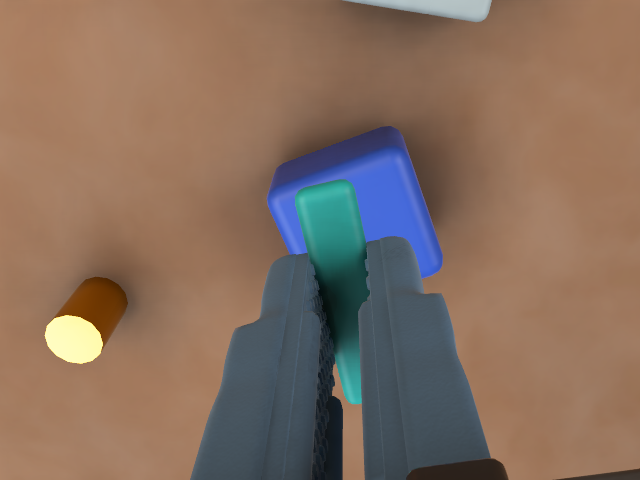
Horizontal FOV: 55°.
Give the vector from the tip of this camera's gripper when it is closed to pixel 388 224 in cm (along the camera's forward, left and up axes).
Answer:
(4.9, -1.5, 1.9)

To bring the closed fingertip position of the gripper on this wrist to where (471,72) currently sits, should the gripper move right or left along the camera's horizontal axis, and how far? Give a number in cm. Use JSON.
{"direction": "right", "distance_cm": 4.6}

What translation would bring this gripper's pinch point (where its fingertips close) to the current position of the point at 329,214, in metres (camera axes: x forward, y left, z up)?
(-0.015, 0.005, 0.019)

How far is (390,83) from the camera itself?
21.7cm

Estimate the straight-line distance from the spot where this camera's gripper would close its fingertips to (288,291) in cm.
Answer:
2.6

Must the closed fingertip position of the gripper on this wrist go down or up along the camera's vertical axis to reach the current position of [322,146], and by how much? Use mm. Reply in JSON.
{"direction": "up", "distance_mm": 49}

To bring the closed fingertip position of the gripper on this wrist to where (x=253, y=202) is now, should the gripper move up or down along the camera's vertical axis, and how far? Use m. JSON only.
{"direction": "up", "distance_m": 0.028}

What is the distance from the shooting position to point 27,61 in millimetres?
218

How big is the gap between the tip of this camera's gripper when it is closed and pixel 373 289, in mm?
29

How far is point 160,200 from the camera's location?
0.24 m

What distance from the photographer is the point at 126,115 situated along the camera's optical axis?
0.23 m

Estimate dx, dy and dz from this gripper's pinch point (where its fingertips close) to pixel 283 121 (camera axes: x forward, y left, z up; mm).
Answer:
(71, 21, 57)

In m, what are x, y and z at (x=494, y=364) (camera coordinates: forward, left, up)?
(0.267, -0.076, -0.054)

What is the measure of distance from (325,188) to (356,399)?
58mm

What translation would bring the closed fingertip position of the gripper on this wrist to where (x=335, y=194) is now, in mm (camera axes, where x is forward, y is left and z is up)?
(-17, 4, 24)

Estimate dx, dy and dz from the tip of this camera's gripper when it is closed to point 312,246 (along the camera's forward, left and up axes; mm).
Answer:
(-12, 9, 12)

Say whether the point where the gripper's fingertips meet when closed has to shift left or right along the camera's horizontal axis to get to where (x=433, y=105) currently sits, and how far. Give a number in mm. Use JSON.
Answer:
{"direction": "right", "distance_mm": 34}

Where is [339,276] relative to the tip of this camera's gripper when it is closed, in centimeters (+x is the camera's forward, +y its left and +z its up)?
(-0.8, 0.3, 0.5)
